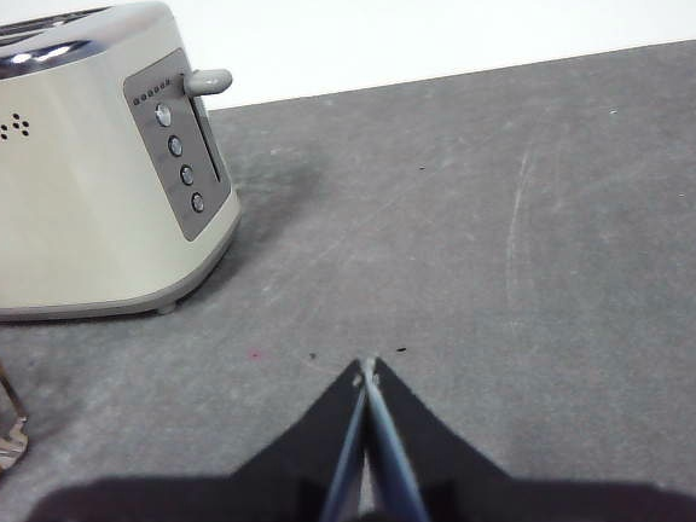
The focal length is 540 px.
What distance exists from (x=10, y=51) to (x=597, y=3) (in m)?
0.64

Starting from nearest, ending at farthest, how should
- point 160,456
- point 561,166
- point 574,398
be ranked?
point 574,398, point 160,456, point 561,166

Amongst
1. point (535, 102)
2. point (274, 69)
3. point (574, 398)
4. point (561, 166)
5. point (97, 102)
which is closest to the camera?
point (574, 398)

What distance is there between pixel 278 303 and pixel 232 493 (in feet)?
1.05

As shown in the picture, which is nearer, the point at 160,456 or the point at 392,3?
the point at 160,456

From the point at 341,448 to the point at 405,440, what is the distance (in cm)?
1.1

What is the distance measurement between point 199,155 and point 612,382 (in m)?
0.30

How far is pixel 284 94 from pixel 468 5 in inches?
10.73

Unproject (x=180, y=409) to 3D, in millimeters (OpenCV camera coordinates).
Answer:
(-93, 83, 308)

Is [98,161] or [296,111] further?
[296,111]

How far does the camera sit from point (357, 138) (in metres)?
0.60

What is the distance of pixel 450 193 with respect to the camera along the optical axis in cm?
45.5

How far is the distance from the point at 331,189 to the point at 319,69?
1.030 feet

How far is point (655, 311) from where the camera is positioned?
0.29 meters

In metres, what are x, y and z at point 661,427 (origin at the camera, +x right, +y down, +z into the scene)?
(0.138, 0.073, 0.236)

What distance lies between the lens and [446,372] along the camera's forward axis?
28.9cm

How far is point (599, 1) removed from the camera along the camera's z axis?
657 mm

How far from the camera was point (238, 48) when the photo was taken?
0.76 m

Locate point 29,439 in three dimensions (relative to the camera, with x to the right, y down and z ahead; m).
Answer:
(-0.179, 0.101, 0.313)

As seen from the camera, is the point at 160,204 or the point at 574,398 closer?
the point at 574,398

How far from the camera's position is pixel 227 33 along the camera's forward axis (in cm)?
74.6

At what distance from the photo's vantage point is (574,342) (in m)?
0.29

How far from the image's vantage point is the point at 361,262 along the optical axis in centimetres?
39.5
